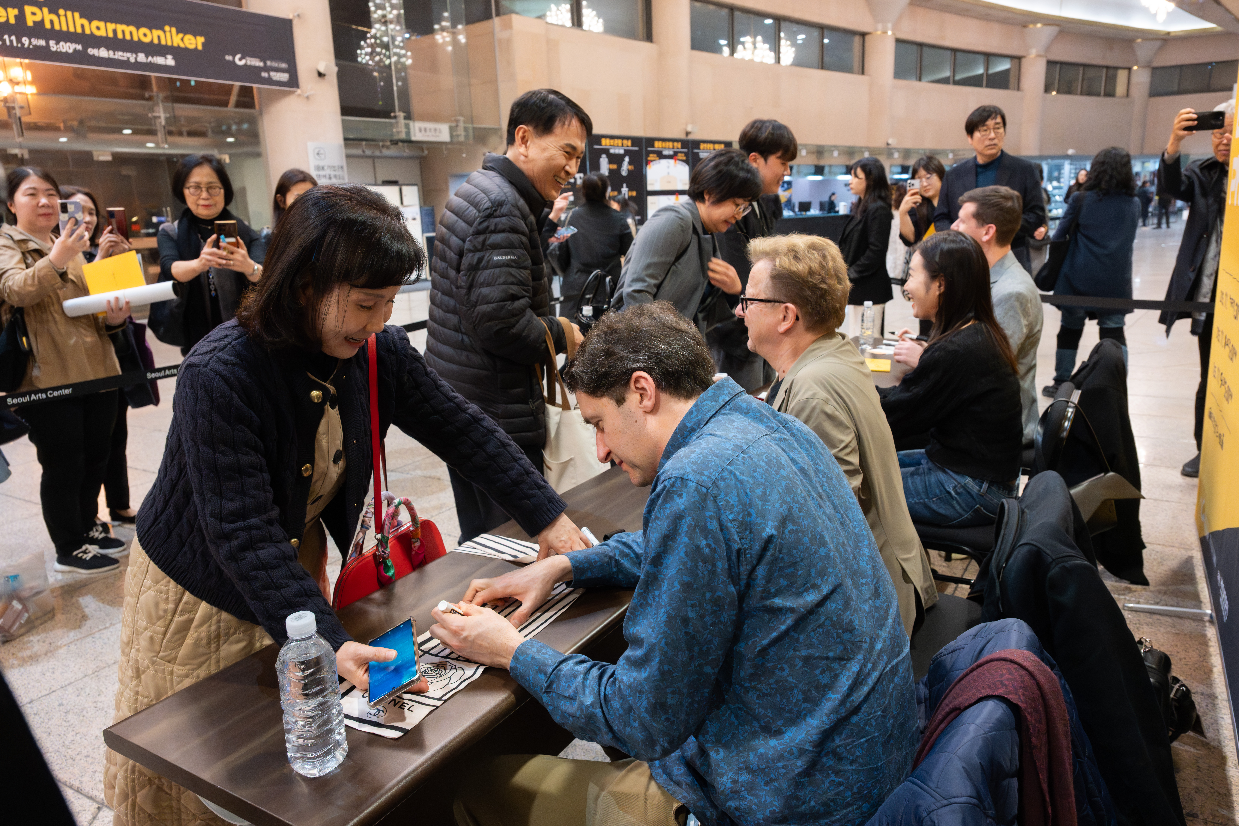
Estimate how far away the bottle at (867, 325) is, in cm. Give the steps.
Edge pixels: (866, 300), (866, 349)
True span ≈ 21.1 cm
Apparent span = 349 - 300 = 49 px
Focal length ≈ 820 px
Distance = focal length * true span / apparent span = 820 * 21.1 / 49 = 353.1 cm
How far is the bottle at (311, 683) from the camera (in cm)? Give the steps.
Edge pixels: (299, 611), (320, 776)
True span ≈ 18.7 cm
Apparent span = sqrt((320 - 299)^2 + (776 - 611)^2) = 166 px
Distance = focal length * true span / apparent span = 820 * 18.7 / 166 = 92.4 cm
